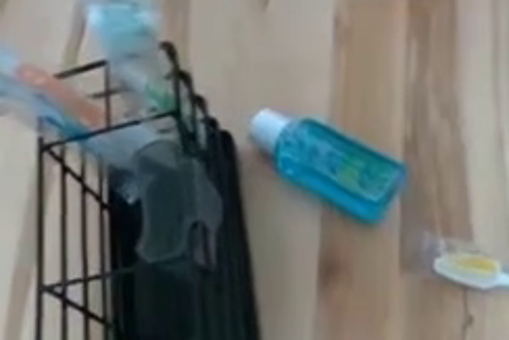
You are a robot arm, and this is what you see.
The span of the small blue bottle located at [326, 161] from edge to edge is 1.3 in.
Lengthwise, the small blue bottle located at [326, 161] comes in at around 3.6 in.
